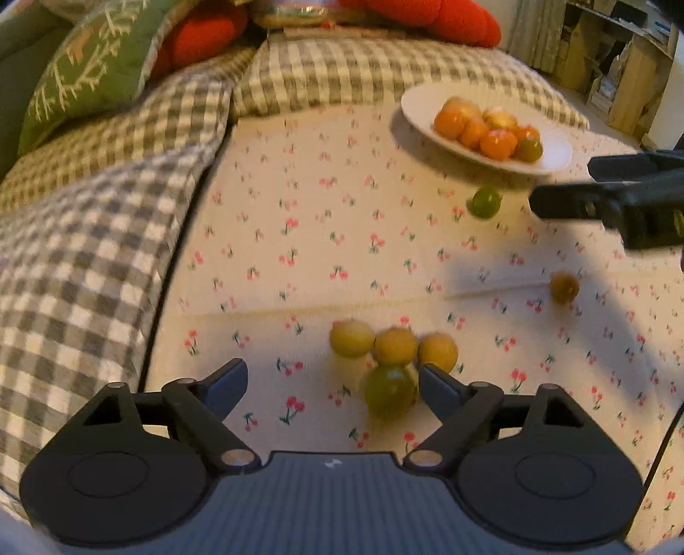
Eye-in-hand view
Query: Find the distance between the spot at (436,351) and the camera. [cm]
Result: 18.4 cm.
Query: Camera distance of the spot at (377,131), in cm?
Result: It's roughly 34.8 cm from the lens.
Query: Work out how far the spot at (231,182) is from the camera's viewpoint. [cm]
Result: The depth is 31.4 cm.
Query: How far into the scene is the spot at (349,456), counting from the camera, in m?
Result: 0.061 m, roughly.
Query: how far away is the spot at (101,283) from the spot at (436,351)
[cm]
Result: Somewhere around 24.1 cm.
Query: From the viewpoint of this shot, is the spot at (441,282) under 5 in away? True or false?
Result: false
